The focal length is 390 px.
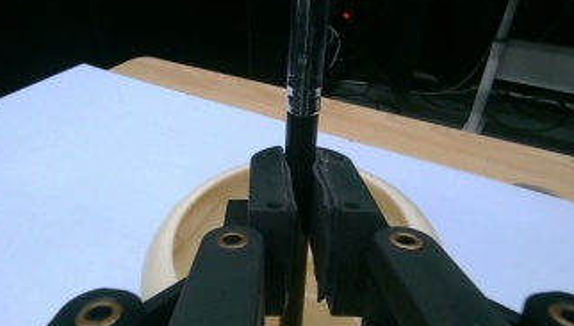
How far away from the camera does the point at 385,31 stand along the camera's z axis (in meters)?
1.658

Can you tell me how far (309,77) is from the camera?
0.089 metres

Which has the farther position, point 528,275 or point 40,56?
point 40,56

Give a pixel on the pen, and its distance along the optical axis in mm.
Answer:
(302,138), 96 mm

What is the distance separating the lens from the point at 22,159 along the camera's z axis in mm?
342

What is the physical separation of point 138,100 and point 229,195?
33.1cm

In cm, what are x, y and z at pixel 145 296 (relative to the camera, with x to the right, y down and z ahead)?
(-4.4, 4.2, 11.7)

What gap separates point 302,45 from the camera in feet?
0.283

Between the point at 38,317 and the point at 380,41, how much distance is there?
170.2 cm

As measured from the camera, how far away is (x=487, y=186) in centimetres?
29.3

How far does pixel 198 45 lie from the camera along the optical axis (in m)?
1.442

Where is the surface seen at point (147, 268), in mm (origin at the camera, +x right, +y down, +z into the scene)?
(-46, 34, 124)

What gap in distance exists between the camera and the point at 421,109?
1785 millimetres

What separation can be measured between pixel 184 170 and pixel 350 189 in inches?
10.21

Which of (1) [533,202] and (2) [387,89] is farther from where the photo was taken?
(2) [387,89]

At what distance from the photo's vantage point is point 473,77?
1.686m

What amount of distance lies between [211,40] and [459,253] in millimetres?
1363

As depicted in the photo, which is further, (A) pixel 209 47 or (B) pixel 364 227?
(A) pixel 209 47
